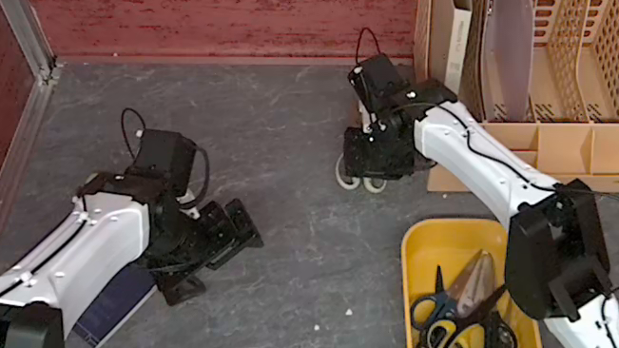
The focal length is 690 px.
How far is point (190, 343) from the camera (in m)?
0.910
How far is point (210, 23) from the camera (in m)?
1.212
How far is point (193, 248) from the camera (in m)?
0.783
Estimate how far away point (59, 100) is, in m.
1.195
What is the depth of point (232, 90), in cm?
119.7
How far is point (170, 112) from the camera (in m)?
1.160
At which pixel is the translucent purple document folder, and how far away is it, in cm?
(509, 84), 119.0 cm
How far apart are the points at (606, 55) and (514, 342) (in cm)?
55.0
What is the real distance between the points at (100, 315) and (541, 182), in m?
0.605
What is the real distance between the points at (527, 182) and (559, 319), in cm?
13.9
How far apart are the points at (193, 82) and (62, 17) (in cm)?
25.3
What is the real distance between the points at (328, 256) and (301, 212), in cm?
8.5
